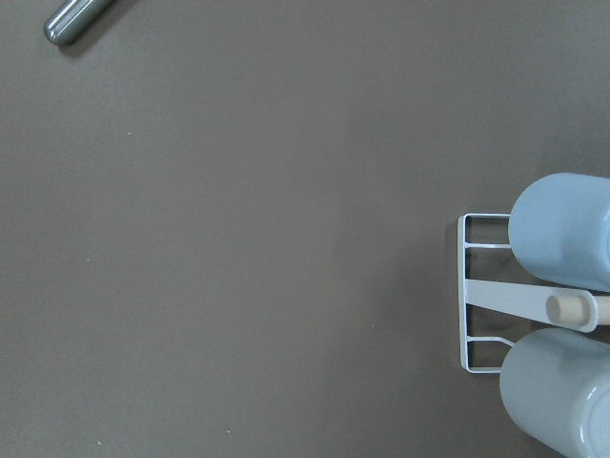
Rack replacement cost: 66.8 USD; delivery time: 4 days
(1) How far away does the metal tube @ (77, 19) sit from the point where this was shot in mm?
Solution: 390
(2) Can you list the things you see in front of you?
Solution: I see two pale cups lying on their sides, a white wire rack with a light wooden-looking peg, and the rounded end of a metal rod, all on a grey-brown surface.
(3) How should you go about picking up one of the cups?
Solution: Grip it gently around its smooth, curved side and lift it slowly clear of the rack so it doesn't knock the other cup.
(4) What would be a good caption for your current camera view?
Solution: Pale cups resting on a white rack at the edge of a mostly bare surface.
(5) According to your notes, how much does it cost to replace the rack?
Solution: 66.8 USD
